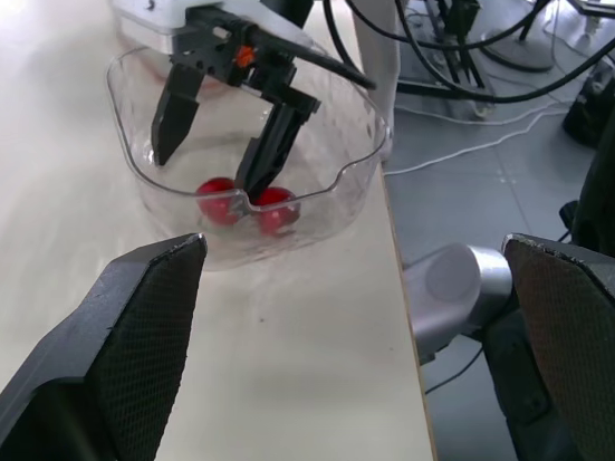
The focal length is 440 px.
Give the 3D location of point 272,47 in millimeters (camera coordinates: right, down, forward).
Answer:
(-17, -93, 222)

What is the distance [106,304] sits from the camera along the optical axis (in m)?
0.067

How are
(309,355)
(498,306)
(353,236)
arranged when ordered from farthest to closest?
(498,306) → (353,236) → (309,355)

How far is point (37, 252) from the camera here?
26.3cm

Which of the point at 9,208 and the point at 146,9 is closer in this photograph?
the point at 146,9

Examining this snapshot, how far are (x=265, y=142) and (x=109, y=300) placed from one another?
202 mm

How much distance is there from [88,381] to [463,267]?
1.404 ft

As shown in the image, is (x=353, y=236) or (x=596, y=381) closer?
(x=596, y=381)

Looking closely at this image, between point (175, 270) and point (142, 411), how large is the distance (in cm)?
2.5

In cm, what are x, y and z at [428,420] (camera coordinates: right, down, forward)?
(6.3, 9.8, 22.9)

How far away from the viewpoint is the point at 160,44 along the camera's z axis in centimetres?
20.5

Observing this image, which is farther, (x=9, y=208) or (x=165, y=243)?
(x=9, y=208)

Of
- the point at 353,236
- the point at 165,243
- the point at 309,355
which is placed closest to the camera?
the point at 165,243

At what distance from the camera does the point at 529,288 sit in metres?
0.091

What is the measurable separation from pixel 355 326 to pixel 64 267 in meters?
0.174

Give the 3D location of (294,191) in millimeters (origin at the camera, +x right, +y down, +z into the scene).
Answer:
(-9, -28, 320)

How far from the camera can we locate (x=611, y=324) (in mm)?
66

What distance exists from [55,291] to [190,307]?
20.0 centimetres

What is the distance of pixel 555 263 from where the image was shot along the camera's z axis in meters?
0.082

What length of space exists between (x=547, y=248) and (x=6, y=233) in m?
0.294

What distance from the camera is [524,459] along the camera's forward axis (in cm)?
33.2

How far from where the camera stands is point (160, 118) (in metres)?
0.281

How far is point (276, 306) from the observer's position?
260 millimetres
